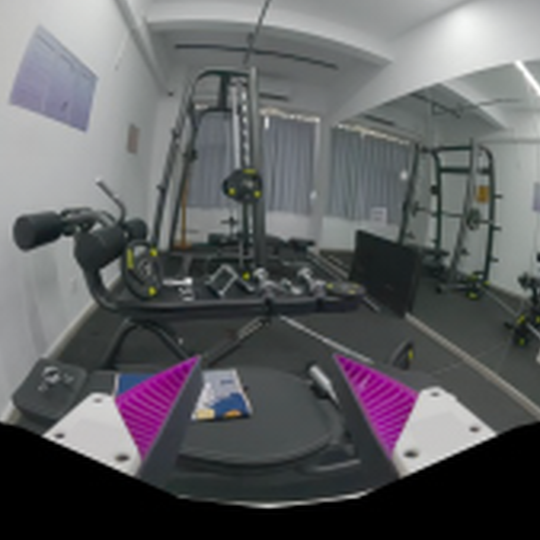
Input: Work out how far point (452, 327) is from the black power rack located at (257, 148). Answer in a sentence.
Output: Between point (452, 327) and the black power rack located at (257, 148), the distance is 2.63 m.
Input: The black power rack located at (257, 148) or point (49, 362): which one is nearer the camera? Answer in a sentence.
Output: Between the black power rack located at (257, 148) and point (49, 362), the one that comes first in depth is point (49, 362).
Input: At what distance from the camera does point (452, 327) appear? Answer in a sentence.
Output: The photo places point (452, 327) at a depth of 2.39 m.
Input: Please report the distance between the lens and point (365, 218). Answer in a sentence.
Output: Point (365, 218) sits 5.64 m from the camera.
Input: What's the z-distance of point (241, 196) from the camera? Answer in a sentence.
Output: Point (241, 196) appears at a camera distance of 2.46 m.
